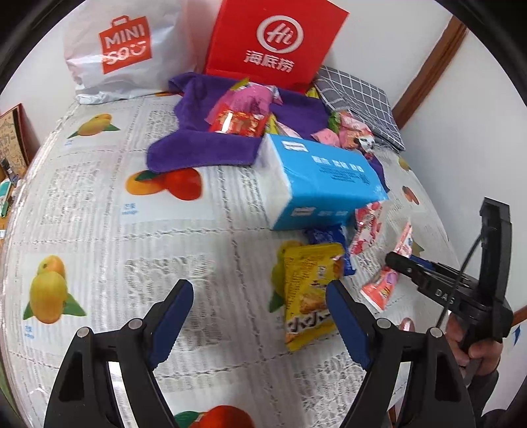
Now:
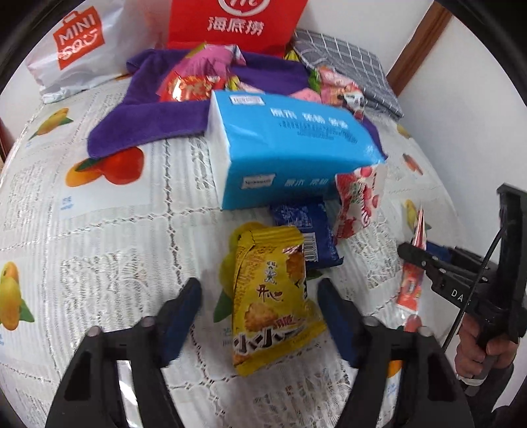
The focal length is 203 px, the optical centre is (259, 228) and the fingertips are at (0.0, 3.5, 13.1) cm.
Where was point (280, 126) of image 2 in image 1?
[320, 171]
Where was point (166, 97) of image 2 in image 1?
[217, 127]
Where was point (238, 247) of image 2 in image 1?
[285, 258]
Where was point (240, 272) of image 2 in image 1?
[294, 274]
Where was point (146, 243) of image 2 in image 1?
[214, 251]
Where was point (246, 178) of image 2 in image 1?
[296, 209]
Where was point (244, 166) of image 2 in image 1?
[299, 201]
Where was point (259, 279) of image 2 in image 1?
[313, 277]
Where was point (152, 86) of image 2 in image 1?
[198, 111]
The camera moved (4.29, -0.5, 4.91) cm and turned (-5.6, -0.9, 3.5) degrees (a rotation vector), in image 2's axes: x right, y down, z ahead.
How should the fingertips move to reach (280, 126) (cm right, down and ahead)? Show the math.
In image 1: (320, 171)
Lens distortion: too large to triangulate
Depth by eye ≈ 12.7 cm
Right of the camera ≈ 1.5 cm
Down from the camera ≈ -7.1 cm
From the fingertips = (right, down, depth) - fingertips = (1.5, -7.1, 12.7) - (0.0, 3.5, 13.1) = (1.5, -10.6, -0.4) cm
Between the fingers? no
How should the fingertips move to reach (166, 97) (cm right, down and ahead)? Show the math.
In image 1: (217, 127)
Lens distortion: too large to triangulate
Depth by eye ≈ 16.6 cm
Right of the camera ≈ -9.9 cm
Down from the camera ≈ -14.0 cm
From the fingertips = (right, down, depth) - fingertips = (-9.9, -14.0, 16.6) - (0.0, 3.5, 13.1) = (-9.9, -17.5, 3.5) cm
Between the fingers? no
